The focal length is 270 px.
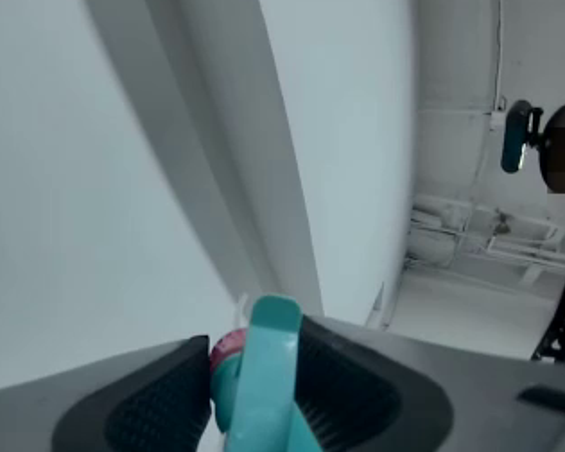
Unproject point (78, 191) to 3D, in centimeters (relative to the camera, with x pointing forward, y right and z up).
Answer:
(29.1, -26.4, 3.9)

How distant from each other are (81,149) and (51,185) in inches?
2.38

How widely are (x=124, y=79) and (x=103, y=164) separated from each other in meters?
0.12

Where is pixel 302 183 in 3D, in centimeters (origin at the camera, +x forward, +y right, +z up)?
(45.9, 3.4, 7.1)

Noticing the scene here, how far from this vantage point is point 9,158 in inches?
8.23

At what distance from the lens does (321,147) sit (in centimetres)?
49.3

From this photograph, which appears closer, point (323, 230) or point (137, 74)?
point (137, 74)

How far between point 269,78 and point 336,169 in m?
0.29

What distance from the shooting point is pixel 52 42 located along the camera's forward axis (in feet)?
0.66

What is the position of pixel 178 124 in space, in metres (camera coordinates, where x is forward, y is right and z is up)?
(0.391, -0.165, 0.161)

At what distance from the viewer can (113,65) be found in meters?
0.28

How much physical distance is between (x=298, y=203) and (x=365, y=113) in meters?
0.36

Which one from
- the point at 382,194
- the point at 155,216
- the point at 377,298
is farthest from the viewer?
the point at 377,298

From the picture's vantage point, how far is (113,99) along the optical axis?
0.29m

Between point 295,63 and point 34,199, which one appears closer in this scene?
point 34,199

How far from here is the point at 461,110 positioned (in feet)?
4.87

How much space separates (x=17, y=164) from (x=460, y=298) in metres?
3.06

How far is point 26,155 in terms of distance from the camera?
223 millimetres

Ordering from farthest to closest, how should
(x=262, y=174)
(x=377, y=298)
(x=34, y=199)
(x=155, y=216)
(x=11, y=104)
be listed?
(x=377, y=298) → (x=262, y=174) → (x=155, y=216) → (x=34, y=199) → (x=11, y=104)

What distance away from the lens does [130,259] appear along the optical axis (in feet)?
1.27

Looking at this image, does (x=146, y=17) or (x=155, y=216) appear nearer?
(x=146, y=17)

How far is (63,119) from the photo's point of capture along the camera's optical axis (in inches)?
9.74

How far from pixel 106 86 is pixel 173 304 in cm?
39.6
